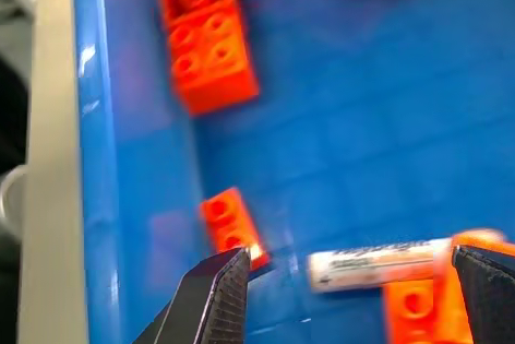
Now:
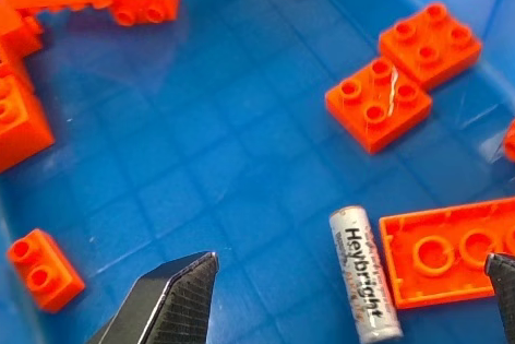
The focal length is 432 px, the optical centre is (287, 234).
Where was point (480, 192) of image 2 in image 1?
out of view
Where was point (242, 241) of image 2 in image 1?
hidden
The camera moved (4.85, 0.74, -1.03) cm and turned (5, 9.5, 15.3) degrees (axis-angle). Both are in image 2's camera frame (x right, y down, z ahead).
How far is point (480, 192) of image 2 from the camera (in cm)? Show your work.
Same point in image 1: out of view, so can't triangulate
Depth ≈ 15.2 cm
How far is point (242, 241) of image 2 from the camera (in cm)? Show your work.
Same point in image 1: hidden, so can't triangulate
Depth ≈ 16.0 cm
